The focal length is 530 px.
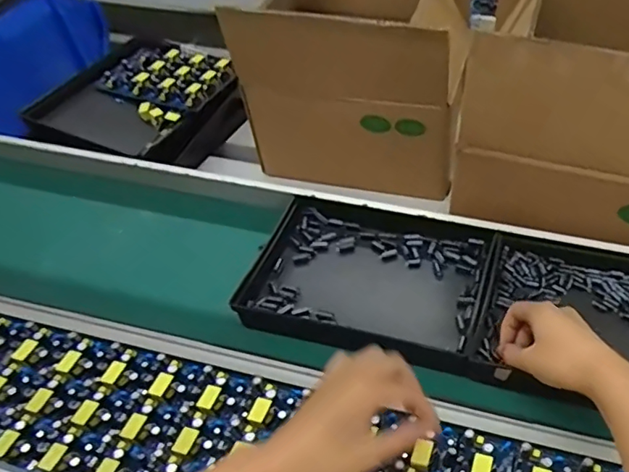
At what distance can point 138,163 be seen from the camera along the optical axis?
698mm

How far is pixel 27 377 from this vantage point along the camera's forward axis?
52.7 centimetres

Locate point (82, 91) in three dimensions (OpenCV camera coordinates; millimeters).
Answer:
(-358, -221, 969)

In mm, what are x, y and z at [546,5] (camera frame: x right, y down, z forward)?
(267, -260, 604)

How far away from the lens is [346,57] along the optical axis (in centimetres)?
77.7

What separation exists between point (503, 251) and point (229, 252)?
382mm

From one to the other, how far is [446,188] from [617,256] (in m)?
0.453

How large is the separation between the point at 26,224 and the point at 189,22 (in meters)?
0.609

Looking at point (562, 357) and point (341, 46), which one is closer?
point (562, 357)

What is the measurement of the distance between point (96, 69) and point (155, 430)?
723 mm

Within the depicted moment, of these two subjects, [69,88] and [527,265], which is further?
[69,88]

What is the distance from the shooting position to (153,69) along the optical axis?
0.980 m

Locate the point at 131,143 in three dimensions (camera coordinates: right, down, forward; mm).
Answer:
(-256, -127, 859)

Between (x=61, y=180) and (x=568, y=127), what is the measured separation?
1.993 ft

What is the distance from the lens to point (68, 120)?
0.918 metres

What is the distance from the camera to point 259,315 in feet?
1.708

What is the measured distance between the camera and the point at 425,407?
0.357m

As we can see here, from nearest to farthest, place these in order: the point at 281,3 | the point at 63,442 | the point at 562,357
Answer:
the point at 562,357
the point at 63,442
the point at 281,3

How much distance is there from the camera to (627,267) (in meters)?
0.492

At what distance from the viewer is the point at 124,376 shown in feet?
1.667

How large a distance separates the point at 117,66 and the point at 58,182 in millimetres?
323

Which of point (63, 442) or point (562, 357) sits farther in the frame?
point (63, 442)

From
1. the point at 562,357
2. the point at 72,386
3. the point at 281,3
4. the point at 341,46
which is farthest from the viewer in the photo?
the point at 281,3
